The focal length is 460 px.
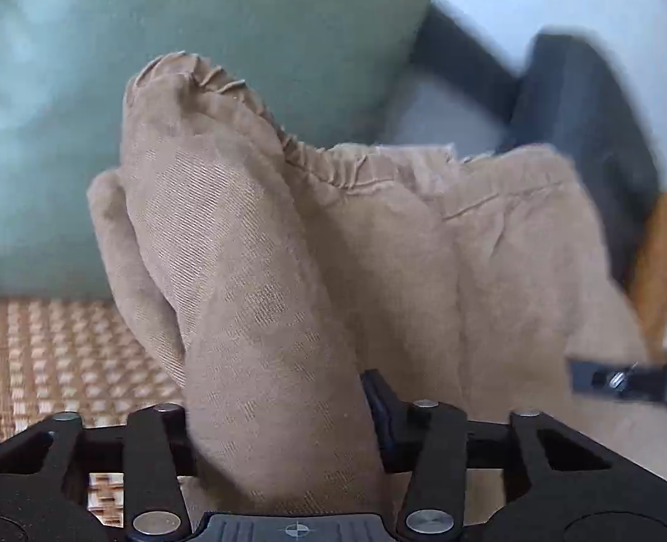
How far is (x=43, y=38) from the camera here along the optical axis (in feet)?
0.772

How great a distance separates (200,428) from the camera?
3.72 inches

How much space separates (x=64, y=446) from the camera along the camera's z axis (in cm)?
7.4

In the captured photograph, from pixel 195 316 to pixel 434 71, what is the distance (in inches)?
22.71

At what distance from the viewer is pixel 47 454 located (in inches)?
2.98

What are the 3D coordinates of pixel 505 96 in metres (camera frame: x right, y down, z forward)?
(0.273, -0.270, 0.656)

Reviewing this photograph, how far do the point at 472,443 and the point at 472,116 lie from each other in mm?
650

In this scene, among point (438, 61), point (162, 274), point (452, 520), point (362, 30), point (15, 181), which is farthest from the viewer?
point (438, 61)

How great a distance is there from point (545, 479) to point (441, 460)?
0.065 ft

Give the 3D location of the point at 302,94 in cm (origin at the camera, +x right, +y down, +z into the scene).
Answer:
(-2.3, -14.1, 35.3)

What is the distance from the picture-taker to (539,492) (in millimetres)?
64

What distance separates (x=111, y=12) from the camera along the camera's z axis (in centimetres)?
24.9

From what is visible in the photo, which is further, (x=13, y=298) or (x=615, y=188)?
(x=615, y=188)

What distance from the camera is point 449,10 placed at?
1.714 feet

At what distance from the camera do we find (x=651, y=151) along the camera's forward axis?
673 mm

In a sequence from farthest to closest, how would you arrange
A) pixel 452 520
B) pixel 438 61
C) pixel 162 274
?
pixel 438 61
pixel 162 274
pixel 452 520

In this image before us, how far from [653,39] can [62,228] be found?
109.6 centimetres

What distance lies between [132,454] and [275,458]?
3.0 centimetres

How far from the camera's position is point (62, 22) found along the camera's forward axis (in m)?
0.235

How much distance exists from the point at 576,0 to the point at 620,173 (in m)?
0.294

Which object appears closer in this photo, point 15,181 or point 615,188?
point 15,181

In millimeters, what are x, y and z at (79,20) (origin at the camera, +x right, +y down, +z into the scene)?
(-163, -168, 240)
